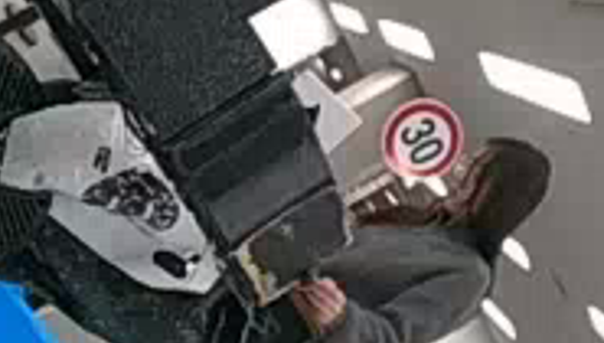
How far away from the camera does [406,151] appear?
400.5cm

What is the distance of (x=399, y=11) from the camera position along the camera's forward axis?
5954 mm

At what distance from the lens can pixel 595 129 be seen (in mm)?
4114

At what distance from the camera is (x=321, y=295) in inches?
54.66

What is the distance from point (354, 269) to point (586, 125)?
2.986 m

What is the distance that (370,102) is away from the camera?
6709 millimetres

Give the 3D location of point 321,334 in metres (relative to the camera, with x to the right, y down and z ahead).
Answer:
(0.036, 0.318, 1.397)

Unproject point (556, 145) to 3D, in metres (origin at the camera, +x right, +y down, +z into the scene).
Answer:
(1.646, -0.172, 4.691)

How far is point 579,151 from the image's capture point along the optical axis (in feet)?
14.605

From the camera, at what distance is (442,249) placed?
5.576 ft

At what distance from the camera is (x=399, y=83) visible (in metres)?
6.823

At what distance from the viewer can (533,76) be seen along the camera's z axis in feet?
14.592

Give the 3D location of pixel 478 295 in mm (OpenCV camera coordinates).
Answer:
(407, 288, 1682)
